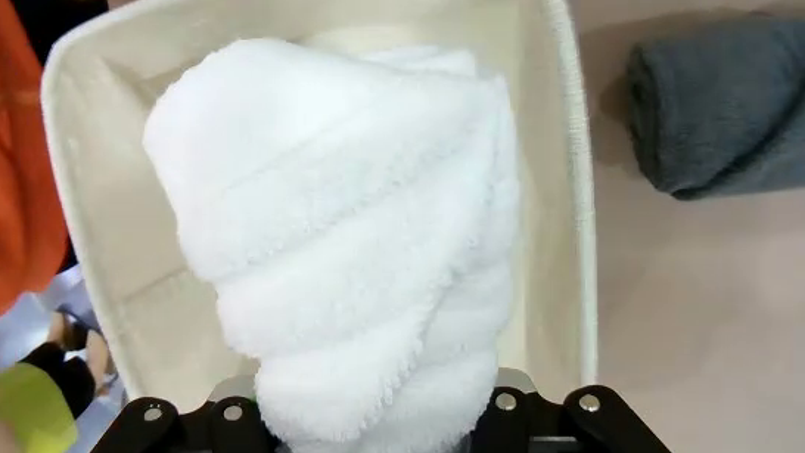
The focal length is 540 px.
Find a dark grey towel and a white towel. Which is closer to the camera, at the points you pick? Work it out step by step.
Dark grey towel: at (733, 99), depth: about 19.3 cm
White towel: at (344, 191), depth: about 9.2 cm
Compare the depths: 9.2 < 19.3
Answer: white towel
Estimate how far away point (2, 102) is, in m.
0.420
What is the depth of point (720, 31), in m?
0.202
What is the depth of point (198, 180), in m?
0.095
